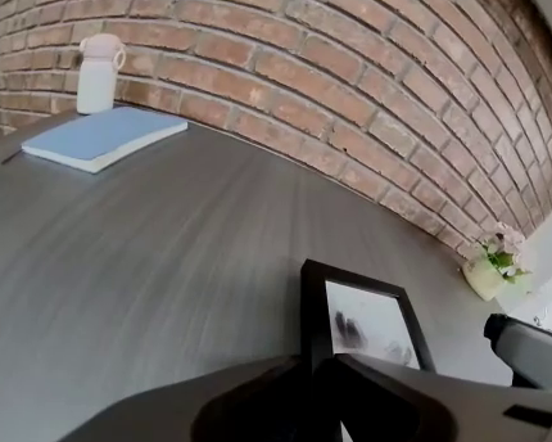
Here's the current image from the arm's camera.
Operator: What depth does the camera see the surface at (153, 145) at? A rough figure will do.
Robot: From where the picture was taken, the surface at (153, 145) is about 248 mm away.
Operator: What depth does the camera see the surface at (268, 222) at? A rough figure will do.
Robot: From where the picture was taken, the surface at (268, 222) is about 199 mm away.
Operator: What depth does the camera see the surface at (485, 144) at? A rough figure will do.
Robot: From where the picture was taken, the surface at (485, 144) is about 301 mm away.
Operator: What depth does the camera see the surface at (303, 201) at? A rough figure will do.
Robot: From where the picture was taken, the surface at (303, 201) is about 272 mm away.
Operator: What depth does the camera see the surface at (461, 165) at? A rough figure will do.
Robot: From where the picture was taken, the surface at (461, 165) is about 342 mm away.
